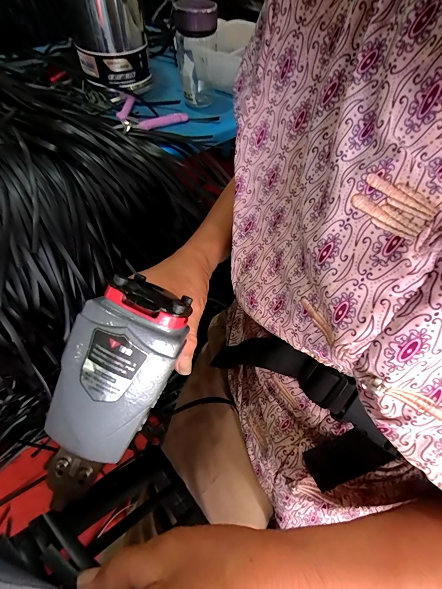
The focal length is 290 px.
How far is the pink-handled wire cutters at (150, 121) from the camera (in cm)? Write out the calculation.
Opposite edges: (123, 99), (188, 120)
Actual size ≈ 14.1 cm
Apparent size = √((188 − 123)² + (120 − 99)²) = 68 px
Depth = focal length × actual size ÷ apparent size = 290 × 14.1 ÷ 68 = 60.1 cm
